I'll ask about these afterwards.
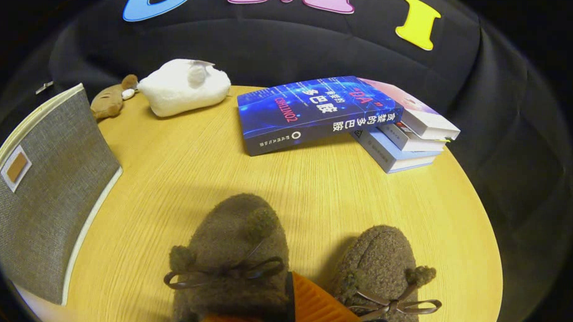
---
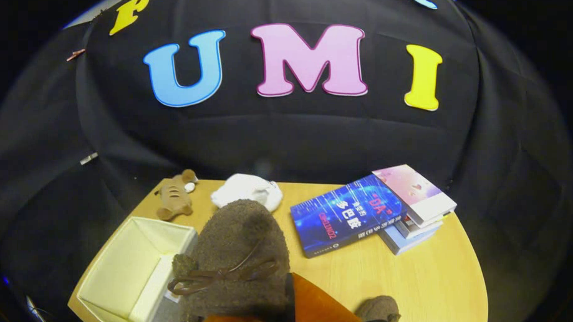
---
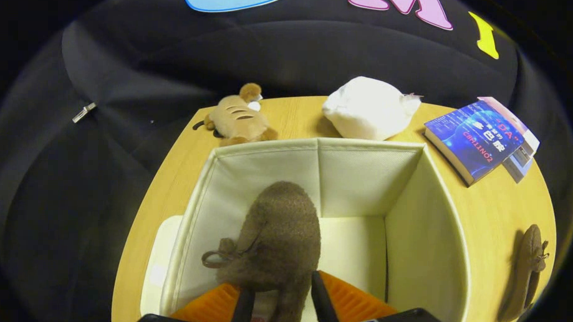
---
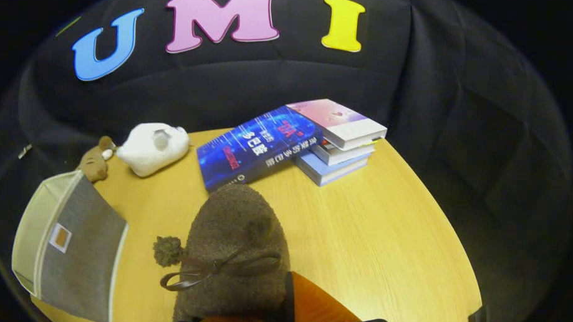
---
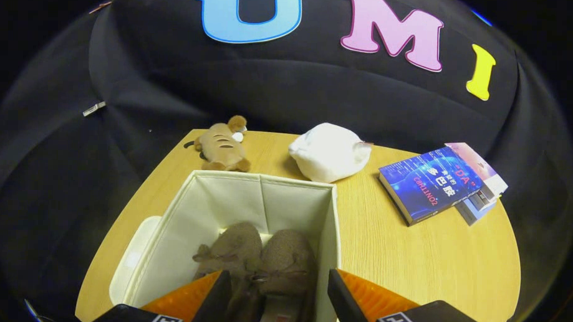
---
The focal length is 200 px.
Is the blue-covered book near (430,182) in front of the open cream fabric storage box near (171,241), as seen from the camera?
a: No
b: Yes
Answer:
a
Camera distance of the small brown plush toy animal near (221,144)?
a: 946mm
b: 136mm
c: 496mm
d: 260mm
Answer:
c
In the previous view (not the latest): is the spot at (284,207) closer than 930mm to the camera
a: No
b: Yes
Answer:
b
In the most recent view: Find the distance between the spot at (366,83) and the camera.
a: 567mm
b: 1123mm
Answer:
a
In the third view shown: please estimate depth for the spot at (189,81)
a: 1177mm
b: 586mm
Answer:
b
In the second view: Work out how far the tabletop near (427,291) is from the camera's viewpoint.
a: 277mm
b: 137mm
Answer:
a
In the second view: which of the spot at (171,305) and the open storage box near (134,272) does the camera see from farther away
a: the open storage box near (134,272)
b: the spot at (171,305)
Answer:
a
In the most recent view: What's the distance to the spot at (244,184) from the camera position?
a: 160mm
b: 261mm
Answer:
b
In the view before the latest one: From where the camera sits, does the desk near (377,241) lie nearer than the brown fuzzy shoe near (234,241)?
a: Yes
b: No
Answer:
b
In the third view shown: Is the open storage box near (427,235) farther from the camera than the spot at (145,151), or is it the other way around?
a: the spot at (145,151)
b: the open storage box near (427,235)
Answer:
a
